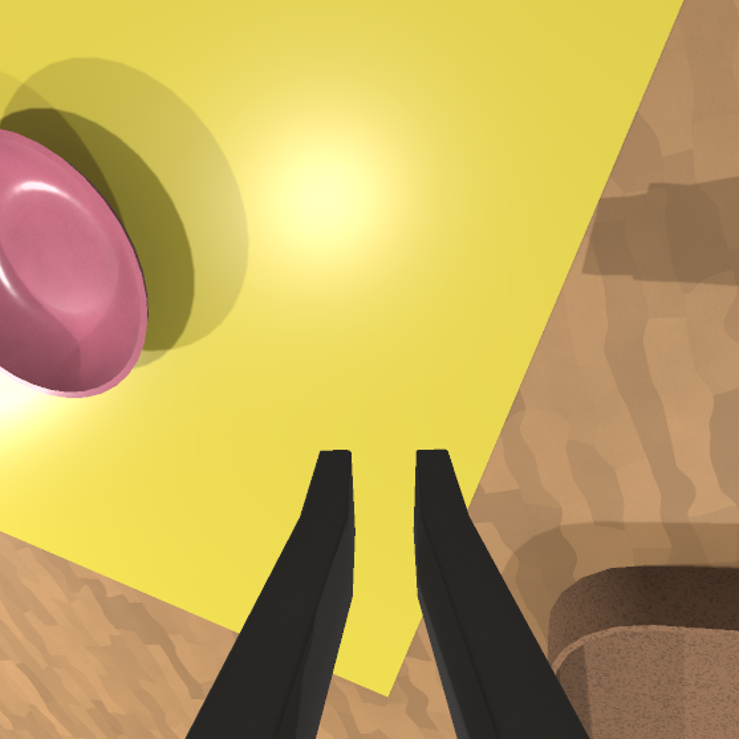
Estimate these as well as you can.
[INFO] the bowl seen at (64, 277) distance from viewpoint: 25.5 cm
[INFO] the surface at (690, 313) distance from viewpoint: 19.4 cm
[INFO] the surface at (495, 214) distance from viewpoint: 19.7 cm
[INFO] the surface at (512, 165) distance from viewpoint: 18.9 cm
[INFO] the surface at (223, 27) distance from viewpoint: 19.5 cm
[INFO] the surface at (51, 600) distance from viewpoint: 38.1 cm
